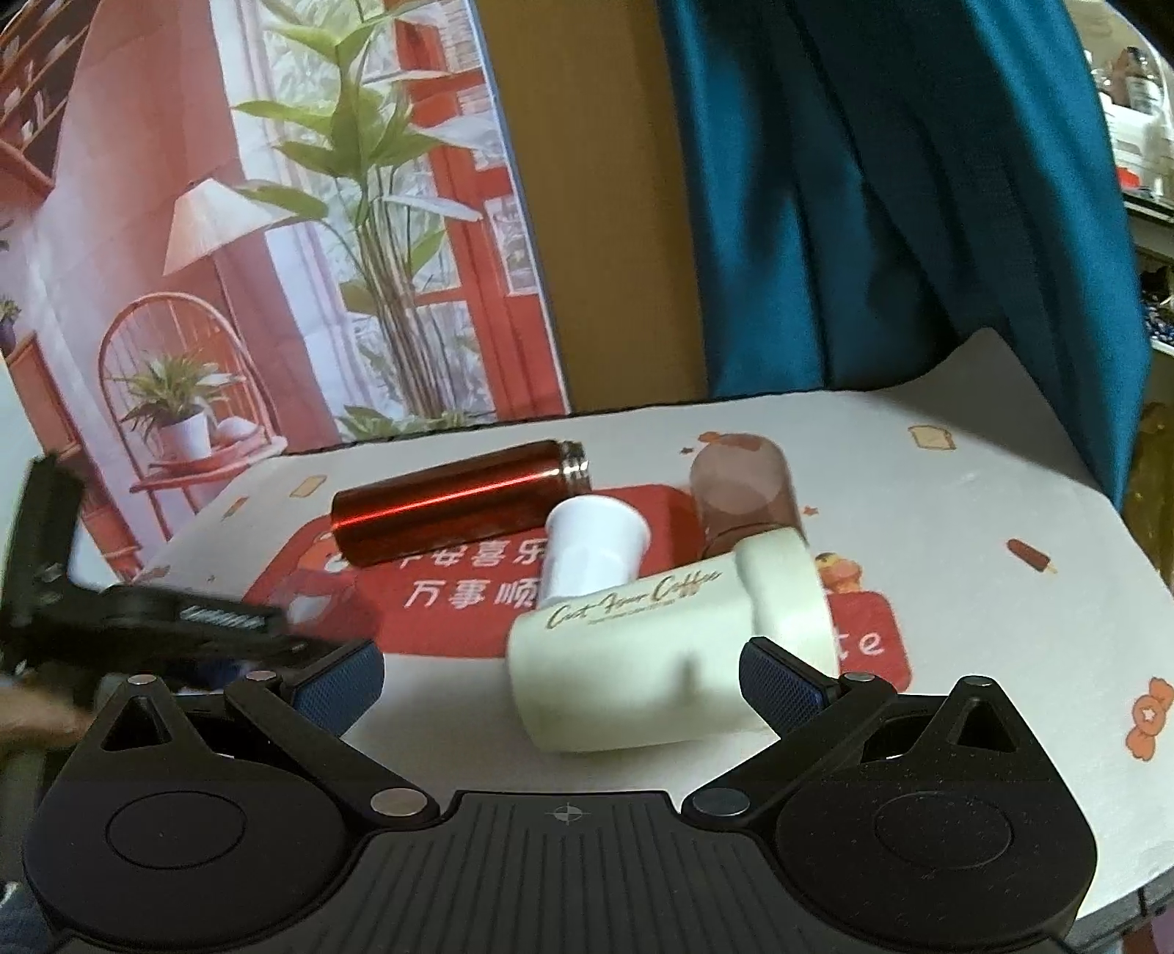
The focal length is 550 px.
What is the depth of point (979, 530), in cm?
31.2
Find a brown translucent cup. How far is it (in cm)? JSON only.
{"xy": [742, 500], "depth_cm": 31.2}
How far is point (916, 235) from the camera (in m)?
0.354
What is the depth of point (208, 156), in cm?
58.9
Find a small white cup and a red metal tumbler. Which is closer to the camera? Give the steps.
Small white cup: pixel (595, 551), depth ≈ 30.6 cm
Red metal tumbler: pixel (454, 500), depth ≈ 40.2 cm
Compare the depths: 30.6 < 40.2
Closer to the camera: small white cup
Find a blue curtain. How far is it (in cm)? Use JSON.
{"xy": [918, 184], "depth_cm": 30.9}
